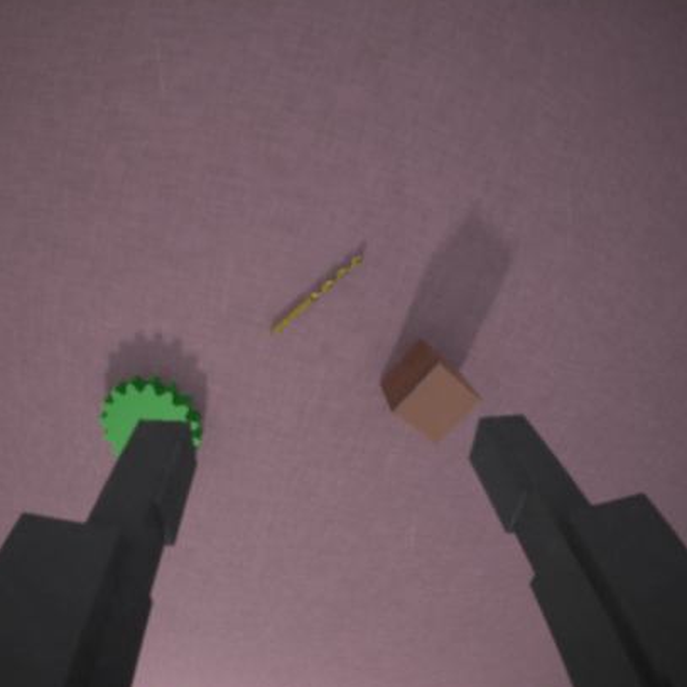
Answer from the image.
If I'm looking through this camera, how far away is the gear at (146, 405) (centimeters)? A rough figure will do.
=> 16 centimetres.
If I'm looking through this camera, how far away is the spot at (68, 377) (centimeters)? A rough figure will do.
=> 17 centimetres.
If I'm looking through this camera, how far away is the spot at (473, 414) (centimeters)? A rough figure will do.
=> 20 centimetres.
If I'm looking through this camera, how far away is the block at (429, 392) (centimeters)? A rough figure will do.
=> 16 centimetres.
If I'm looking through this camera, how far away is the spot at (85, 53) (centimeters)? A rough figure will do.
=> 12 centimetres.
If I'm looking through this camera, how far away is the spot at (638, 76) (centimeters)? A rough figure will do.
=> 14 centimetres.
In this picture, how far from the camera is the spot at (250, 296) (centimeters)? A rough figure will do.
=> 16 centimetres.
how far away is the spot at (384, 142) from the camera in this shot
Use centimeters. A rough figure will do.
=> 15 centimetres.
